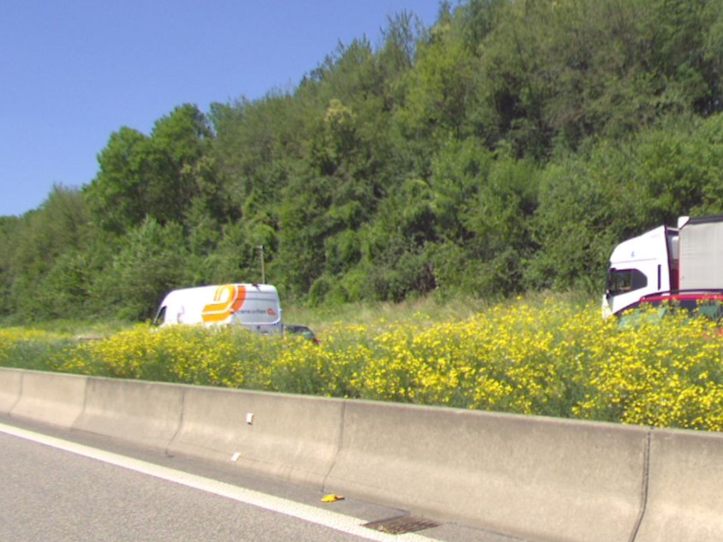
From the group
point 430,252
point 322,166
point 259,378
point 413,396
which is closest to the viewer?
point 413,396

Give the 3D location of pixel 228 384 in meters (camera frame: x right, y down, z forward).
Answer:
(-1.61, 1.39, 11.03)

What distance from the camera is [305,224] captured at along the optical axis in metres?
66.8

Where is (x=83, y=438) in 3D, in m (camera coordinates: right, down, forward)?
(-3.84, 2.32, 12.83)

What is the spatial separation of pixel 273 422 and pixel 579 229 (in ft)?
101

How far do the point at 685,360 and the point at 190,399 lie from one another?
6588 millimetres

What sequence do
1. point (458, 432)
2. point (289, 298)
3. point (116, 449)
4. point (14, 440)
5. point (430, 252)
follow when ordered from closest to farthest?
point (458, 432) < point (116, 449) < point (14, 440) < point (289, 298) < point (430, 252)

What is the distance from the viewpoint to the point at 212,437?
10.00 meters

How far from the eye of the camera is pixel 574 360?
6589mm

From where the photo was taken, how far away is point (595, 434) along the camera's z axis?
214 inches

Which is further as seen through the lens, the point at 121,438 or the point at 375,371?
the point at 121,438

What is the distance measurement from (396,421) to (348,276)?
54.4 metres

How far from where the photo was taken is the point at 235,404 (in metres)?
9.73

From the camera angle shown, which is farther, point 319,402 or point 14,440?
point 14,440

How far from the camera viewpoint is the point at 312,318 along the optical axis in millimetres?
26412

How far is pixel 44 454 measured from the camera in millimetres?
11365

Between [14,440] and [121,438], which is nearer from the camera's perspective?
[121,438]

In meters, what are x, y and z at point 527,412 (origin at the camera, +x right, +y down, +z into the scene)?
(1.27, 1.05, 6.44)

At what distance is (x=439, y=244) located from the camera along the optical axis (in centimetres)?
5218

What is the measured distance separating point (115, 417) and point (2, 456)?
1579 millimetres

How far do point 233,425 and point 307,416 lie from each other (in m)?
1.53

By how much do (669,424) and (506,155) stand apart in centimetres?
5204

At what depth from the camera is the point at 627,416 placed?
5.84 m
